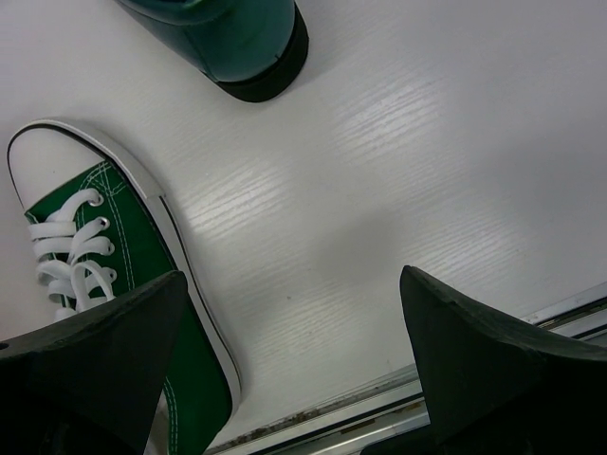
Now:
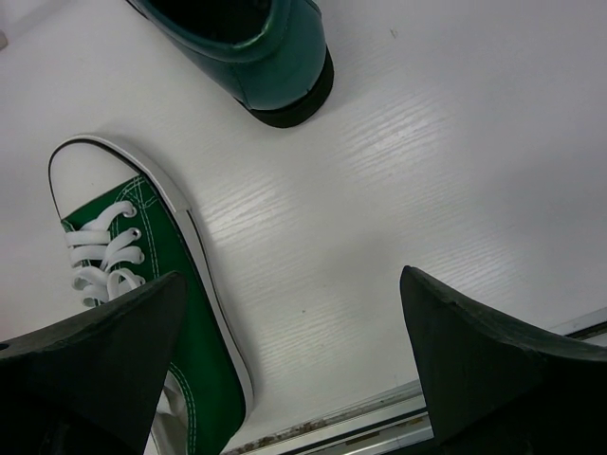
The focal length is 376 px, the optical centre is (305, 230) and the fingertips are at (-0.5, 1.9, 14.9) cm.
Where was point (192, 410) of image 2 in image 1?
[173, 407]
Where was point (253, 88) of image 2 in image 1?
[214, 55]
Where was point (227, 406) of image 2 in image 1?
[211, 400]
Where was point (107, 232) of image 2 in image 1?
[73, 223]
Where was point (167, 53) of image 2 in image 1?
[129, 28]
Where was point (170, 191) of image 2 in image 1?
[140, 177]
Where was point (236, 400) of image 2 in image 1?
[221, 394]
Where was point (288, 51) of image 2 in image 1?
[247, 8]
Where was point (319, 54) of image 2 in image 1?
[285, 12]
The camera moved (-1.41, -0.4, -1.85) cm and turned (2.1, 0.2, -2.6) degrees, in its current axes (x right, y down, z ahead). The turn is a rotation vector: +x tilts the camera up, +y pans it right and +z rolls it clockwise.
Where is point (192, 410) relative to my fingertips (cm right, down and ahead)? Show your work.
Same point in image 1: (173, 407)
Lens distortion: small
With the camera's turn undone = (173, 407) rotated by (-2.1, -0.2, 2.6) degrees = (161, 418)
Shift in x = 161 - 192 = -31 px
Pixels from centre = 161 - 305 = -144 px
Depth = (focal length · move right - pixels from centre · move ahead) / shift = (376 · (-1.41) - (-144) · (-1.85)) / (-31) = (-530.16 - 266.4) / (-31) = -796.56 / (-31) = 25.7 cm
Right of the camera ≈ -7.8 cm
Down from the camera ≈ 12.5 cm
Offset = (right, down, depth) - fingertips = (-7.8, 12.5, 25.7) - (-0.5, 1.9, 14.9) = (-7.3, 10.6, 10.8) cm
Would the fingertips close on that exact spot? no
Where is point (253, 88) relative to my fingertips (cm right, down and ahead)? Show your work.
Same point in image 1: (214, 55)
Lens distortion: small
With the camera's turn undone = (214, 55) rotated by (-2.1, -0.2, 2.6) degrees = (222, 67)
Shift in x = 222 - 253 = -31 px
Pixels from centre = 222 - 305 = -83 px
Depth = (focal length · move right - pixels from centre · move ahead) / shift = (376 · (-1.41) - (-83) · (-1.85)) / (-31) = (-530.16 - 153.55) / (-31) = -683.71 / (-31) = 22.1 cm
Right of the camera = (x - centre x) · depth / focal length = (253 - 305) · 22.1 / 376 = -3.1 cm
Down from the camera = (y - centre y) · depth / focal length = (88 - 230) · 22.1 / 376 = -8.3 cm
Offset = (right, down, depth) - fingertips = (-3.1, -8.3, 22.1) - (-0.5, 1.9, 14.9) = (-2.6, -10.2, 7.2) cm
Would the fingertips close on that exact spot? no
